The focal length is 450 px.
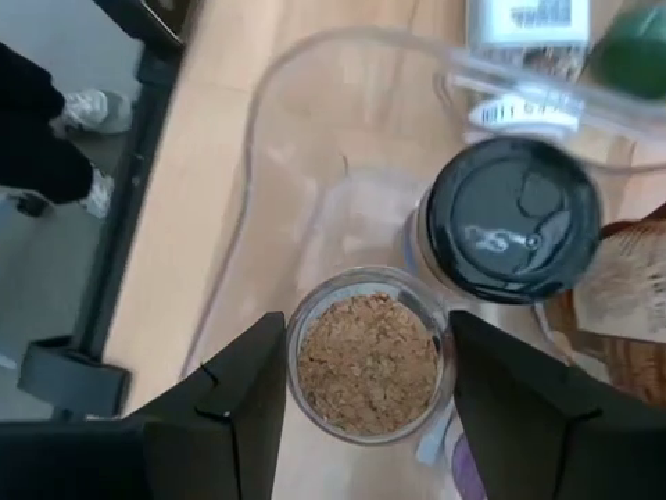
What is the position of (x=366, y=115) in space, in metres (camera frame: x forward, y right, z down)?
(0.230, 0.017, -0.068)

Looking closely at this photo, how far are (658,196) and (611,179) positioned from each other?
0.075 feet

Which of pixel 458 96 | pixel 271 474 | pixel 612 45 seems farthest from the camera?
pixel 458 96

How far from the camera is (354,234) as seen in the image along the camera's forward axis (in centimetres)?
22.6

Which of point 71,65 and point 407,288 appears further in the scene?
point 71,65

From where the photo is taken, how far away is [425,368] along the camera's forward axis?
0.306 feet

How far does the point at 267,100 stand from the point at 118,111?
954 millimetres

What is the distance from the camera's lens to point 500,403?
78 millimetres

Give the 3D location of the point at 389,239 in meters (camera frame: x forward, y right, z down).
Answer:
(0.225, 0.028, -0.005)

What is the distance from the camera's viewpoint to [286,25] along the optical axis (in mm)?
237

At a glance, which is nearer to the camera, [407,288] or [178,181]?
[407,288]

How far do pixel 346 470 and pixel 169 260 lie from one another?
0.455 feet

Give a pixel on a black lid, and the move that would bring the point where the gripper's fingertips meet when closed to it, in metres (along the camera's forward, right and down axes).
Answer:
(514,221), offset (0.004, 0.037, -0.026)

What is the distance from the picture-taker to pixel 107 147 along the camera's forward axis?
41.20 inches

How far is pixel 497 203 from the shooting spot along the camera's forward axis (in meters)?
0.115

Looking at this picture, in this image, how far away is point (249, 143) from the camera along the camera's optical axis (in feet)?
0.769

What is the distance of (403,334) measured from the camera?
9.4 centimetres

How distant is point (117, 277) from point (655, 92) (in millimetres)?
271
